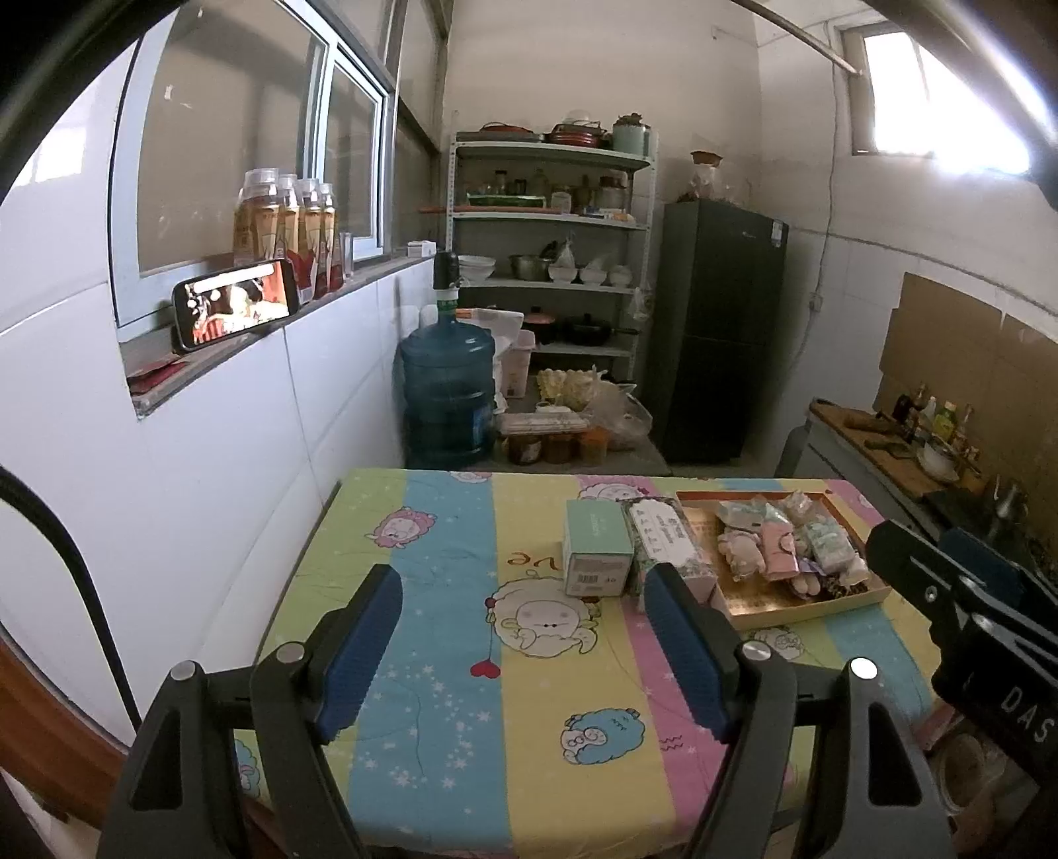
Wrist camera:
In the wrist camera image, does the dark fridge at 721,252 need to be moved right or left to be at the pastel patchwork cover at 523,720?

left

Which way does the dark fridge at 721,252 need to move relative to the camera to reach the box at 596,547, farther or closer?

closer

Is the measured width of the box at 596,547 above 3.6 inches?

Nope.

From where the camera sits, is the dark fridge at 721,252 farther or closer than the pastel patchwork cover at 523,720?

farther

